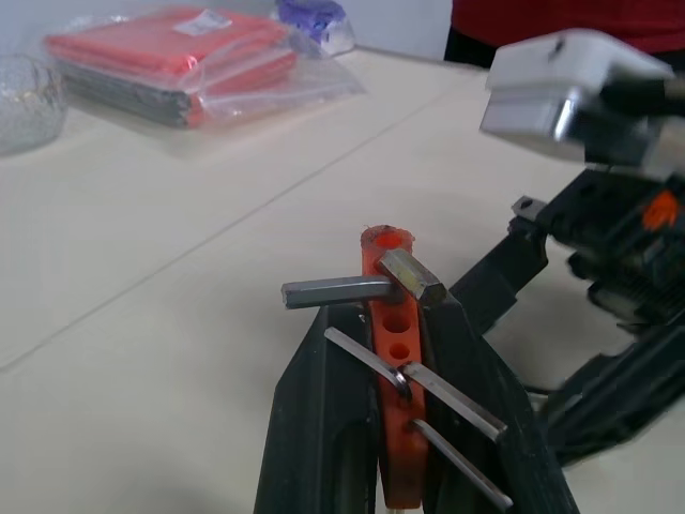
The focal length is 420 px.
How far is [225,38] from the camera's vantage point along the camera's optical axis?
400mm

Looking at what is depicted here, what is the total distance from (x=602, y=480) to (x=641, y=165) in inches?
3.97

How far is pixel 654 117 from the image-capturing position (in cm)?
10.5

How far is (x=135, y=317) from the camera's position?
0.199 m

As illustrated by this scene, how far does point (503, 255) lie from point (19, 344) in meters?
0.210

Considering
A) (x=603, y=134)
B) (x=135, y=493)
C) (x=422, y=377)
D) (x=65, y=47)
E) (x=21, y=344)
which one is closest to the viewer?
(x=422, y=377)

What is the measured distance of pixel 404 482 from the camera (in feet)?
0.210

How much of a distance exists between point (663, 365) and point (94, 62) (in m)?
0.460

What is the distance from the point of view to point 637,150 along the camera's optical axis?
0.116m

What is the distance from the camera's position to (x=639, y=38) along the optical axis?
0.527 metres

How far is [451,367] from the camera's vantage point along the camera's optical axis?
6.3 centimetres

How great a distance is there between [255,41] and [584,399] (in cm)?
42.5

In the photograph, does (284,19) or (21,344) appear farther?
(284,19)

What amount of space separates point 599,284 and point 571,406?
0.050 meters

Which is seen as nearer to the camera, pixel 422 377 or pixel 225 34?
pixel 422 377

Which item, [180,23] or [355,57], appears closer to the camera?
[180,23]

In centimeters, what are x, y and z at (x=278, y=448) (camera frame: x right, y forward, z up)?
(-0.9, 5.6, -2.5)

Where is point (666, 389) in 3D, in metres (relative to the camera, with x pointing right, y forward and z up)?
(0.087, 0.112, -0.035)

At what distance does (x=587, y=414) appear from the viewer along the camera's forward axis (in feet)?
0.371

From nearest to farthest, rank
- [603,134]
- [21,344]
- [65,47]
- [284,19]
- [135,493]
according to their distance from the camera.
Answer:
[603,134] → [135,493] → [21,344] → [65,47] → [284,19]

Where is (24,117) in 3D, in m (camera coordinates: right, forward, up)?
(-0.245, 0.319, 0.110)

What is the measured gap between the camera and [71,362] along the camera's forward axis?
177 mm

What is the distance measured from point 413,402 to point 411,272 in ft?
0.068
